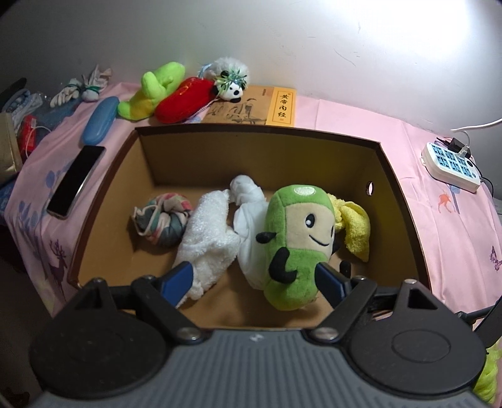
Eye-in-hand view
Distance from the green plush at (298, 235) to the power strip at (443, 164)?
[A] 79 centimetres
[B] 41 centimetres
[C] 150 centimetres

[B]

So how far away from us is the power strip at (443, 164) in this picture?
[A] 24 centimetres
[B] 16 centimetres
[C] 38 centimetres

[C]

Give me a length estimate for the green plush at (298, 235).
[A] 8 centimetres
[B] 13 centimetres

[B]

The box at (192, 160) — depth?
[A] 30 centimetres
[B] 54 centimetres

[A]

